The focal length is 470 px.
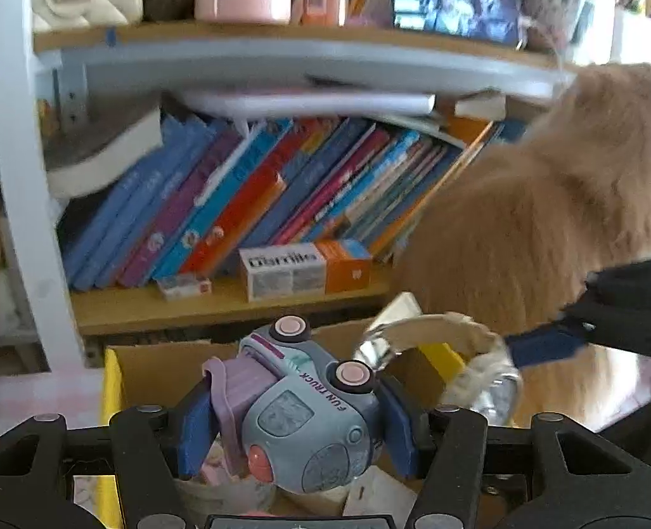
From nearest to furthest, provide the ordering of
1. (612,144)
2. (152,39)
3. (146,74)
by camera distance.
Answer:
(612,144) → (152,39) → (146,74)

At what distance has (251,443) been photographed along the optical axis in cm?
12.4

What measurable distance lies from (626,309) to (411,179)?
418 millimetres

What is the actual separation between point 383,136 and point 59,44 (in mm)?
362

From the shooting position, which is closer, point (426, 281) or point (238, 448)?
point (238, 448)

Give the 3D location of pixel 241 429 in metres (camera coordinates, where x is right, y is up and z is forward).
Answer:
(-0.023, -0.046, 0.126)

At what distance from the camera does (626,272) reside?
0.623 feet

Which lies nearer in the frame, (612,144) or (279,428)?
(279,428)

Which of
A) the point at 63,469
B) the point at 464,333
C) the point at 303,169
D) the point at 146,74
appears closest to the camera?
the point at 63,469

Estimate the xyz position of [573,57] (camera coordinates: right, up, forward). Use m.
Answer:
(0.301, 0.249, 0.475)

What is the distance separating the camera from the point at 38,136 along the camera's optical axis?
347 millimetres

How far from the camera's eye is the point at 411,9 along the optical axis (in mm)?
432

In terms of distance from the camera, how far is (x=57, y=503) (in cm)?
5.8

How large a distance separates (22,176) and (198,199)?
19.6 centimetres

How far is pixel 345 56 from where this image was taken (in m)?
0.527

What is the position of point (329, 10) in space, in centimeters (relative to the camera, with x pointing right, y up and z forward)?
(0.6, 23.6, 39.6)

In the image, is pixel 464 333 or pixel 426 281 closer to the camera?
pixel 464 333

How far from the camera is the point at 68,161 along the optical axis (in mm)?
411

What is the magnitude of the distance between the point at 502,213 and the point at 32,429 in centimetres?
33.8

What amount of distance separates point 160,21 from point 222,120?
0.129m

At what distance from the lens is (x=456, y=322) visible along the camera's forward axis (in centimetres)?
21.8

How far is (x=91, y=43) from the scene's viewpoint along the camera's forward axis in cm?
33.5

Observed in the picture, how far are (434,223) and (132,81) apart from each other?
46.2 cm
